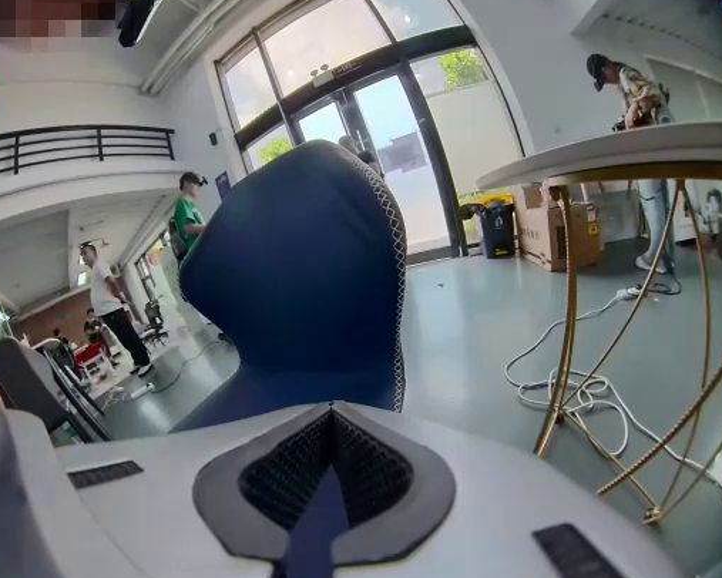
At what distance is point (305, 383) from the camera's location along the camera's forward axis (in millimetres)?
344

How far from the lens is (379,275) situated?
0.260 meters

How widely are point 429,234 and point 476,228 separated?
0.541m

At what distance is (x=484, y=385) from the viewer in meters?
0.705

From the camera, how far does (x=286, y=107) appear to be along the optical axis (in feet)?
7.391

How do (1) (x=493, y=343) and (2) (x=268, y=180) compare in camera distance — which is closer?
(2) (x=268, y=180)

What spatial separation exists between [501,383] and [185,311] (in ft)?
14.347

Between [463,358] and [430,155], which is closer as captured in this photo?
[463,358]

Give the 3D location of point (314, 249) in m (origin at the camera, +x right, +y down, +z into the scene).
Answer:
(-0.065, -0.055, 0.290)

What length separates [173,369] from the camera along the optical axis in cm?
155.0

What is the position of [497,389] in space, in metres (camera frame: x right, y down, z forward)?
(0.495, 0.350, 0.665)

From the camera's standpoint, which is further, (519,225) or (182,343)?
(182,343)

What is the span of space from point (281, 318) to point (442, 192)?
2.468 meters

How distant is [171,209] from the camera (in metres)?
2.986

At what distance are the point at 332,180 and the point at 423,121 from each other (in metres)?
2.574

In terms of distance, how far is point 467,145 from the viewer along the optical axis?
2027 millimetres

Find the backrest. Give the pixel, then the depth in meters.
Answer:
(299, 279), 0.307 meters

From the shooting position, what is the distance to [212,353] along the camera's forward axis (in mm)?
1715
